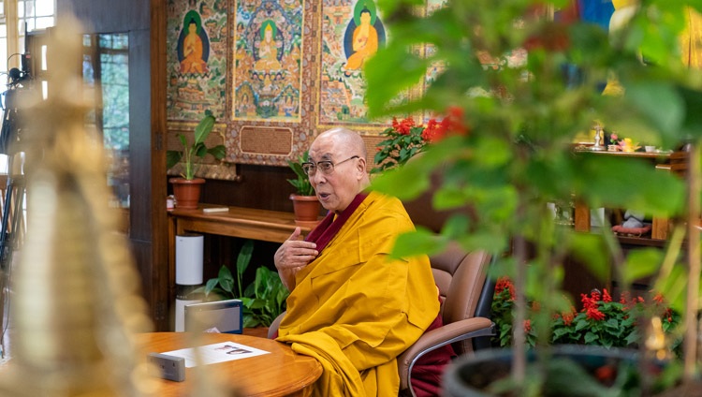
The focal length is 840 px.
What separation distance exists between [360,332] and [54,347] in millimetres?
2388

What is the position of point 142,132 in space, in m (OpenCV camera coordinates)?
(-1.40, -0.44, 5.66)

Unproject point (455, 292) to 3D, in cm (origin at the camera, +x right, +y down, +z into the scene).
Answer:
(41, 37, 327)

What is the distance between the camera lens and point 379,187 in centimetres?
59

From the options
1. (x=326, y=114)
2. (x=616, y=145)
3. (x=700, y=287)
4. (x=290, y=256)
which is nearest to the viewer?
(x=700, y=287)

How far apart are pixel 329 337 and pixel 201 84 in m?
3.70

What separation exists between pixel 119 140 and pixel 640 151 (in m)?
3.53

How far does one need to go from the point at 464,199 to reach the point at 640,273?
16 centimetres

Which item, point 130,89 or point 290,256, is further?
point 130,89

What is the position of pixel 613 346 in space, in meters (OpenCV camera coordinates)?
(1.13, 0.64, 3.61)

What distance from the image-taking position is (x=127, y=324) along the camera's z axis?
58 cm

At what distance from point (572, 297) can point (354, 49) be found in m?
2.10

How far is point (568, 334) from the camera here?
12.0 ft

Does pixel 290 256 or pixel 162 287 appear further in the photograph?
pixel 162 287

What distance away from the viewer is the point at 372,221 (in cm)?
316

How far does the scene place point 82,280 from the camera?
564 millimetres

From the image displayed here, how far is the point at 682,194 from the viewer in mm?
539

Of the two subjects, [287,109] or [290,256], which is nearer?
[290,256]

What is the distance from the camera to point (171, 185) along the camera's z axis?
6.50 m

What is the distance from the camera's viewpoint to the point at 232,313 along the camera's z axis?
326 cm

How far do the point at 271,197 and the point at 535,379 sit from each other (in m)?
5.34

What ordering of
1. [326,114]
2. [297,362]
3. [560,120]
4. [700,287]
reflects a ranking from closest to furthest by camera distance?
1. [560,120]
2. [700,287]
3. [297,362]
4. [326,114]

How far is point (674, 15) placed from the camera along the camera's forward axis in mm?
605
